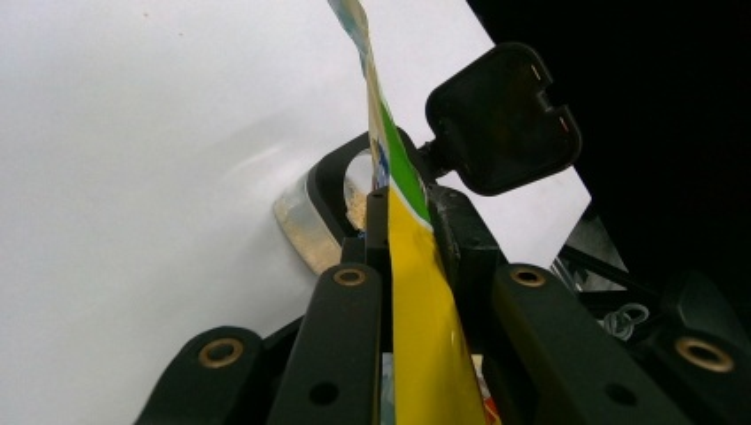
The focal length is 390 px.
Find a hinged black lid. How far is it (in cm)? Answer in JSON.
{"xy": [502, 121], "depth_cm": 20.8}
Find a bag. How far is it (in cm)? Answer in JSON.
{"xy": [417, 300], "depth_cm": 8.0}
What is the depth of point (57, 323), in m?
0.198
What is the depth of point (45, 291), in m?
0.198
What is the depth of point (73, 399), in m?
0.195
